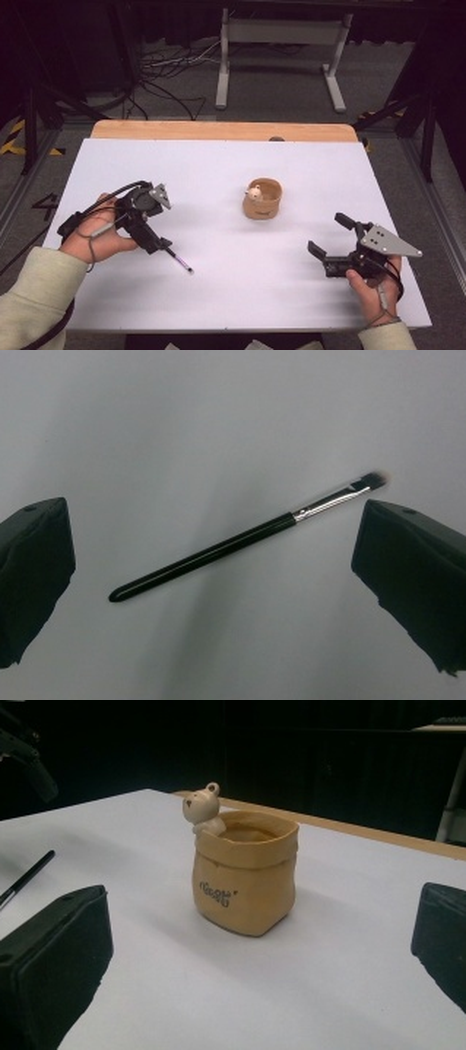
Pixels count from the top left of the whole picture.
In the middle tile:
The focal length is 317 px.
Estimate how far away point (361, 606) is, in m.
0.16
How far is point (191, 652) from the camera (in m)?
0.17
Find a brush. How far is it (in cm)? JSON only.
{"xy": [246, 540], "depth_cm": 16.5}
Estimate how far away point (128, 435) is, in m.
0.17
